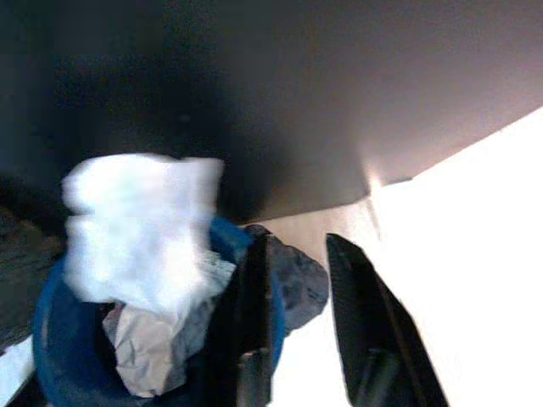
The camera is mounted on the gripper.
Tell me the distance from the viewpoint to pixel x=283, y=225.
0.766 m
What's the distance to pixel x=369, y=233 from the camera position?
0.793 m
Work out which of pixel x=369, y=310 and pixel x=301, y=382 is closer to the camera.
pixel x=369, y=310
depth from camera for pixel x=373, y=381
0.073 m
Straight-line distance, pixel x=369, y=233 to pixel x=301, y=382?
0.351 m
Pixel x=8, y=379 is how far from the camera?
0.602 m
